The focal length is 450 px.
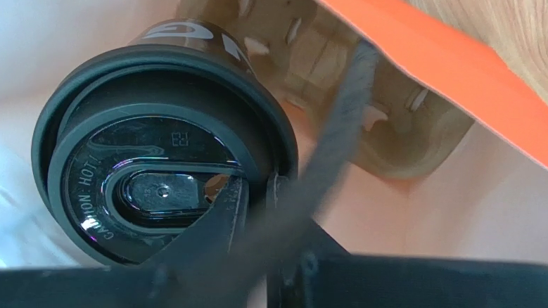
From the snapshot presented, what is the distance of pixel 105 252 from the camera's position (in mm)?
153

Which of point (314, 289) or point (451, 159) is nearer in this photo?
point (314, 289)

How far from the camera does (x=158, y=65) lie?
13.3cm

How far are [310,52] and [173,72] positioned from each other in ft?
0.761

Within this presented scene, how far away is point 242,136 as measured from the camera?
0.134m

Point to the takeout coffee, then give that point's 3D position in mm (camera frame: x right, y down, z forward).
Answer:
(128, 145), at (-44, -2, 136)

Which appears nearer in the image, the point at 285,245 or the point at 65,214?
the point at 285,245

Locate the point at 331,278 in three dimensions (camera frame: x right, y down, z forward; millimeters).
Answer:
(4, 9, 34)

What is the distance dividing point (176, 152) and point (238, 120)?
2.2cm

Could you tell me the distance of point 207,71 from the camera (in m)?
0.134

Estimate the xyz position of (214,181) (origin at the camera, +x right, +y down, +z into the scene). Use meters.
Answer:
(-0.019, 0.009, 0.144)

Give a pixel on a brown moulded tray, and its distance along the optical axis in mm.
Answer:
[266,20], 355 mm

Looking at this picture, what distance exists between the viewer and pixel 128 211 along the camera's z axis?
0.484 ft

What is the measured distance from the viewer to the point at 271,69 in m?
0.364

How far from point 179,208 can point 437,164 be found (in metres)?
0.257

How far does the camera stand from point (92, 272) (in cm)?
3.4

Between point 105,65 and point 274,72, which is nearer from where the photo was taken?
point 105,65

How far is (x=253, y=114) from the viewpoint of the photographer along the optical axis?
142 millimetres

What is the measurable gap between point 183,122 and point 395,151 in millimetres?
258
